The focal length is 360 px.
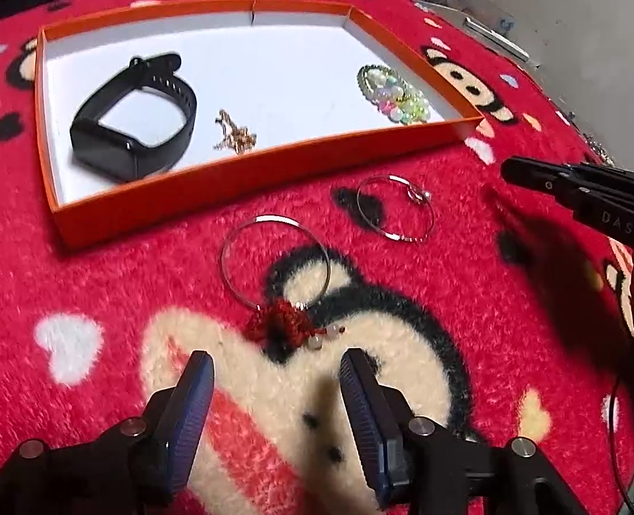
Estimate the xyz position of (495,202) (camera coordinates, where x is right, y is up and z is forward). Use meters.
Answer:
(0.137, 0.042, 0.245)

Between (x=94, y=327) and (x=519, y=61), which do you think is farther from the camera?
(x=519, y=61)

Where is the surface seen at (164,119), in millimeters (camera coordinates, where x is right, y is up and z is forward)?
(-87, 82, 183)

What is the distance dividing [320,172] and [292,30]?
0.197 m

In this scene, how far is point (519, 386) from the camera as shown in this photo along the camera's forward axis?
0.542 feet

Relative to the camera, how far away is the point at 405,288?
0.571 feet

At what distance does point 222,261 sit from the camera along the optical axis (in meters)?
0.151

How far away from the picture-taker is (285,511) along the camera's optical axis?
0.350ft

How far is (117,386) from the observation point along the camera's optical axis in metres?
0.111

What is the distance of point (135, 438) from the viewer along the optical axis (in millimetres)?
65

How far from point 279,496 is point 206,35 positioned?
0.319m

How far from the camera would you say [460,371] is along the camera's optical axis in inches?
6.25

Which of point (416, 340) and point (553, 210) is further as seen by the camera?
point (553, 210)

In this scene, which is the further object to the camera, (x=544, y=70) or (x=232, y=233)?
(x=544, y=70)

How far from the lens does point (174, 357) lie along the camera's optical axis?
124mm

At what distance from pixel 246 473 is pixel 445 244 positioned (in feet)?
0.527

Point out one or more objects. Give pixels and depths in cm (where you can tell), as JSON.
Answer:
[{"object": "tasselled bangle", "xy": [276, 263]}, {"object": "orange tray", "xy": [218, 196], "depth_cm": 16.1}]
